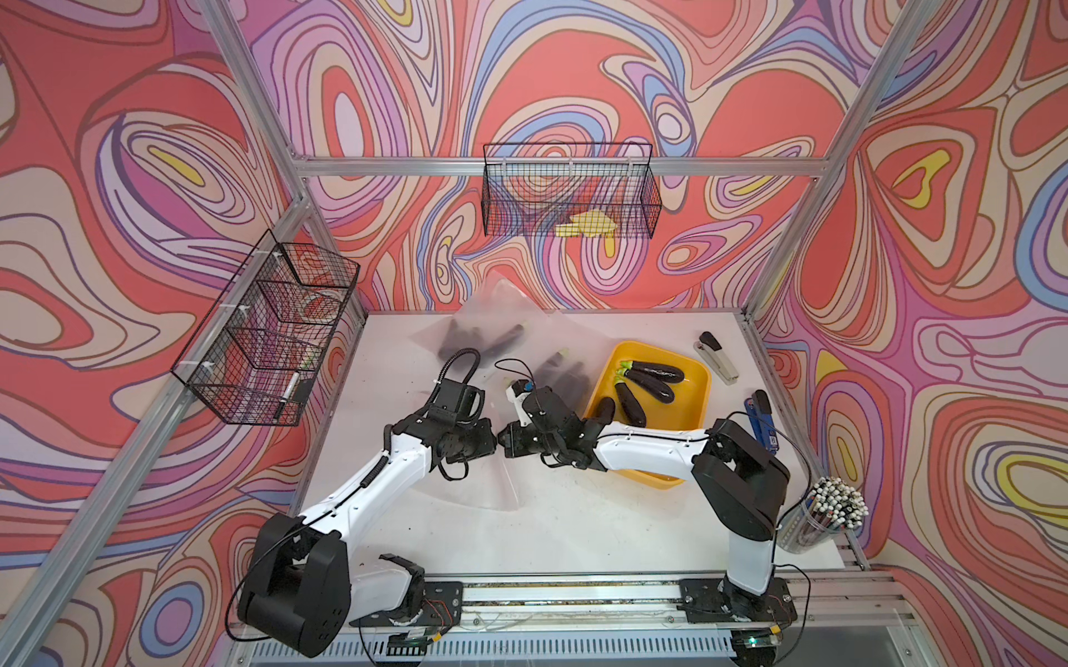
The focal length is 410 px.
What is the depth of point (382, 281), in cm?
117.4
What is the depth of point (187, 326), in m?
0.655
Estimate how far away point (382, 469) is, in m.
0.518
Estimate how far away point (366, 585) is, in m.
0.531
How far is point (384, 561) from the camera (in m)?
0.649
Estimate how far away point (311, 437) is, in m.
1.004
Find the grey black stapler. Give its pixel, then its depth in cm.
(706, 347), 110.2 cm
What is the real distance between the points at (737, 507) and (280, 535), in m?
0.499
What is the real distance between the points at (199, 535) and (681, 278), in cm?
121.5
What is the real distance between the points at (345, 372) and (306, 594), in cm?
82.5
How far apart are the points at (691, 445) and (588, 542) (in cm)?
40.8
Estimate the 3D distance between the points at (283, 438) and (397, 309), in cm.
49.4
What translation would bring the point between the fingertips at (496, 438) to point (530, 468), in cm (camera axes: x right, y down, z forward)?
7.1, 8.0, 5.8
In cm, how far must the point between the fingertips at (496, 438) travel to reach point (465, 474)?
15.1
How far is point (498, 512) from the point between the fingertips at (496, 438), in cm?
15.4
